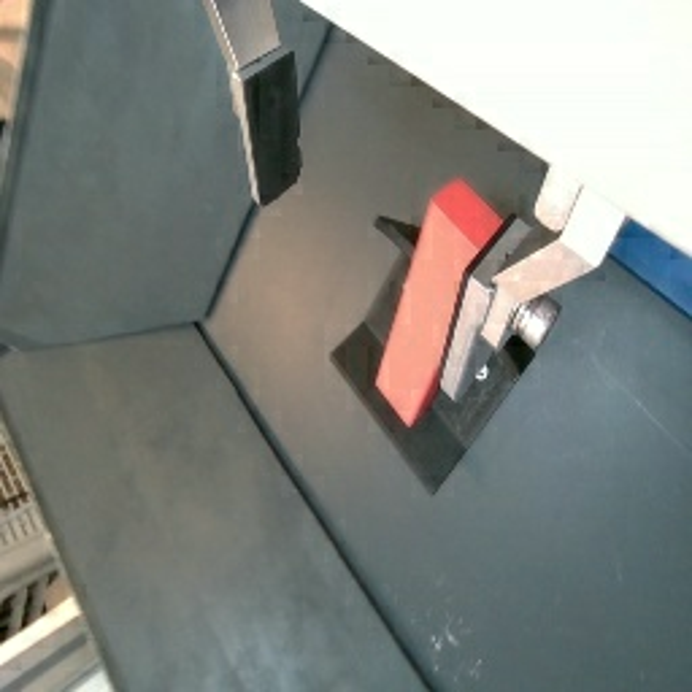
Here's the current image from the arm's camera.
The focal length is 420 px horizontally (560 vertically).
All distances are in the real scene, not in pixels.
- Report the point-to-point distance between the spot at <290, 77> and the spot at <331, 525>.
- 13.5 inches
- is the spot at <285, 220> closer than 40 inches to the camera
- yep
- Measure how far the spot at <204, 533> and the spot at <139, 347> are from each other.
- 7.1 inches
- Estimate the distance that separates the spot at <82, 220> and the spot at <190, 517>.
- 10.0 inches
